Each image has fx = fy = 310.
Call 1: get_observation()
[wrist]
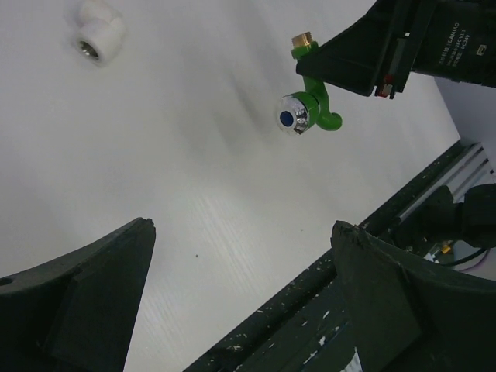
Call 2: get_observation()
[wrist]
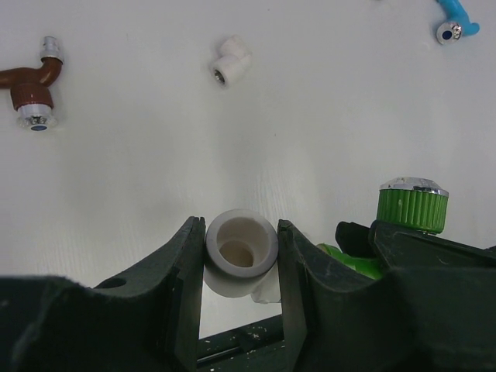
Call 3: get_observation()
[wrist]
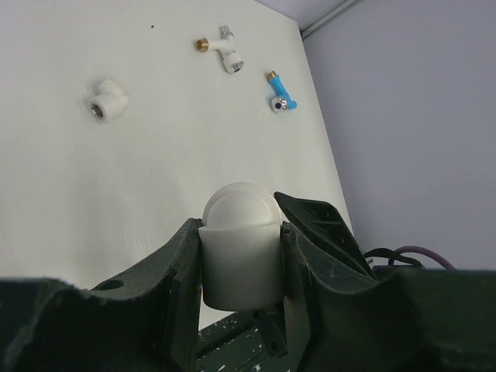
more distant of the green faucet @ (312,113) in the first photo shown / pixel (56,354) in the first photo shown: The green faucet @ (312,113) in the first photo shown
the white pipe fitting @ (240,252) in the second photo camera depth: 14.6 cm
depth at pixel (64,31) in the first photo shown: 31.5 cm
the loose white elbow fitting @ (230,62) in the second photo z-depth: 38.6 cm
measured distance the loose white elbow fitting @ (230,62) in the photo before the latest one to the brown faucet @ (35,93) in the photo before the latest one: 22.3 cm
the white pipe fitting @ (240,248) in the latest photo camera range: 12.3 cm
